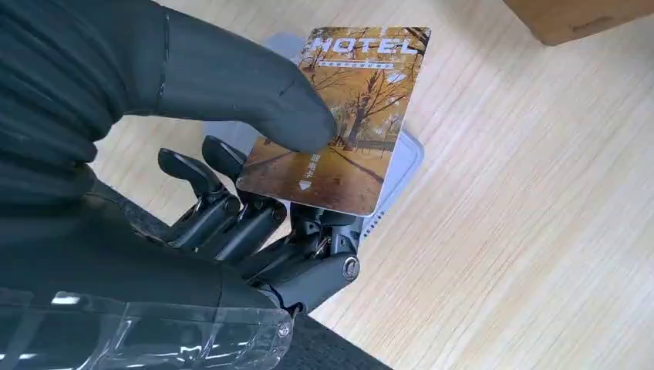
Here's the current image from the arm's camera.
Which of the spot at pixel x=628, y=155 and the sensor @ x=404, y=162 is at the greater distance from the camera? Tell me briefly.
Probably the spot at pixel x=628, y=155.
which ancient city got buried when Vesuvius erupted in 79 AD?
Pompeii was buried, along with nearby Herculaneum.
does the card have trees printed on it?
Yes, it shows trees in an autumn-looking scene.
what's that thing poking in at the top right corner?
It's the corner of a brown, box-like object, only partly in frame.
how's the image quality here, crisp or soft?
It's a bit soft and low-res, but bright enough to make out the main objects.
